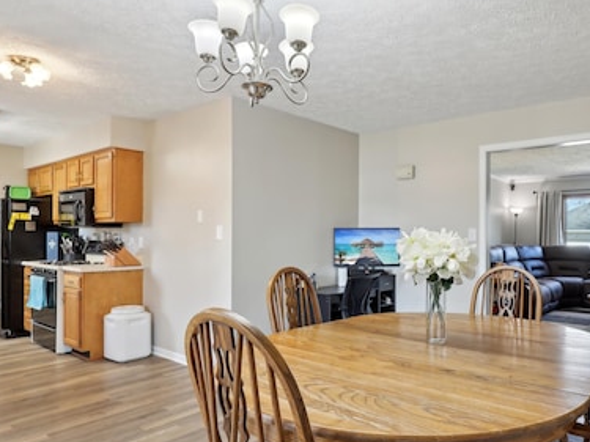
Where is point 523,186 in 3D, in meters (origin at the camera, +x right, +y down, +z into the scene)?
(4.61, -0.69, 9.06)

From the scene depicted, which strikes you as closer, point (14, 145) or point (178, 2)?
point (178, 2)

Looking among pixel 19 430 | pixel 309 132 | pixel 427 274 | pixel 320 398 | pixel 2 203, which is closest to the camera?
pixel 320 398

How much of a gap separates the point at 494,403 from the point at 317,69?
2.59 meters

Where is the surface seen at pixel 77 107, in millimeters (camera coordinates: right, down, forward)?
(-1877, -977, 4356)

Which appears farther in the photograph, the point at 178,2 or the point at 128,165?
the point at 128,165

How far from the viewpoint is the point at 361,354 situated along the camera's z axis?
1600 millimetres

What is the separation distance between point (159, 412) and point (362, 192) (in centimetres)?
306

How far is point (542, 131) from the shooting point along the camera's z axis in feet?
12.4

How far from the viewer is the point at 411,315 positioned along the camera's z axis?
7.91ft

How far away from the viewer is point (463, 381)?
1.28 metres

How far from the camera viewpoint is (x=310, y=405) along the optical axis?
1123 millimetres

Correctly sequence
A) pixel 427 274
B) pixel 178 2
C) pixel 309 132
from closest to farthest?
pixel 427 274
pixel 178 2
pixel 309 132

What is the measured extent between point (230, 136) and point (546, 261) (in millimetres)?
6450

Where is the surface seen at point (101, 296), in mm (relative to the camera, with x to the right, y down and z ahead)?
(-1764, 712, 4470)

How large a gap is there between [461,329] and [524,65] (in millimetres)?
1932

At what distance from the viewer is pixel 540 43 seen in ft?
8.62

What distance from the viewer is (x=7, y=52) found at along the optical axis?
310 cm

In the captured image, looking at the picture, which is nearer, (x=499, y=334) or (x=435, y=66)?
(x=499, y=334)

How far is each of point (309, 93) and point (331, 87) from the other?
0.23 meters

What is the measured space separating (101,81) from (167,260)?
1.66 metres

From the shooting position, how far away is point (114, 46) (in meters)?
2.93

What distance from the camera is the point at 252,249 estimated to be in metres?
3.98
